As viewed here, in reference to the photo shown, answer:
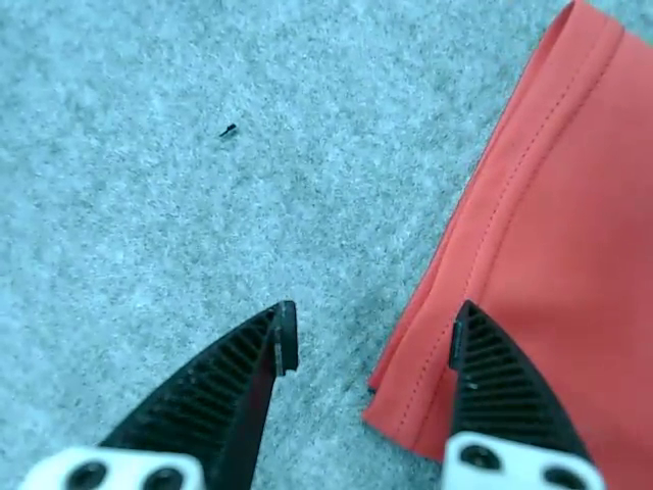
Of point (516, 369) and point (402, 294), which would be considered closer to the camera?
point (516, 369)

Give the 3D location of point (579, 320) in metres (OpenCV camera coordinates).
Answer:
(0.083, 0.025, 0.145)

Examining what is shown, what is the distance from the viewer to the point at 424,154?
0.537 feet

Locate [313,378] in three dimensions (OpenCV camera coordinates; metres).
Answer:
(0.000, 0.048, 0.161)

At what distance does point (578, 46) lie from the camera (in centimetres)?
15.6

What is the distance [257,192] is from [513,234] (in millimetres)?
88

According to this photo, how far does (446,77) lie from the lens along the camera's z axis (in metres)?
0.17

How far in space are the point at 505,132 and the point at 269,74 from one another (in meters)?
0.09

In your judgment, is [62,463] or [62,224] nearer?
[62,463]

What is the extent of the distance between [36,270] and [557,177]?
18.5 centimetres

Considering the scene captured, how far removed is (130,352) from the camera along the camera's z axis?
16.8 centimetres

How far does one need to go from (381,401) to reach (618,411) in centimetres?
7.2

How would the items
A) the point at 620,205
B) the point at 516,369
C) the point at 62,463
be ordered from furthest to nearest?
the point at 620,205 > the point at 516,369 > the point at 62,463

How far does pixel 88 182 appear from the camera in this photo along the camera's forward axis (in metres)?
0.17

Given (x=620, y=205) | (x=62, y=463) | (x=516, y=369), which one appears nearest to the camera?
(x=62, y=463)

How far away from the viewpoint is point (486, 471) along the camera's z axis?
0.07m

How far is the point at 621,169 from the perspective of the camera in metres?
0.15

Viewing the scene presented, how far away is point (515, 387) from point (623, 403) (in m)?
0.07

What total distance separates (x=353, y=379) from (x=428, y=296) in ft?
0.13

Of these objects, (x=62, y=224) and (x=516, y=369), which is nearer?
(x=516, y=369)

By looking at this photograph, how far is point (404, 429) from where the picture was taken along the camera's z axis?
0.476 ft

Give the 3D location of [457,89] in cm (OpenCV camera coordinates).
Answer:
(5.1, -5.3, 16.4)

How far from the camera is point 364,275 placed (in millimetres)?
163
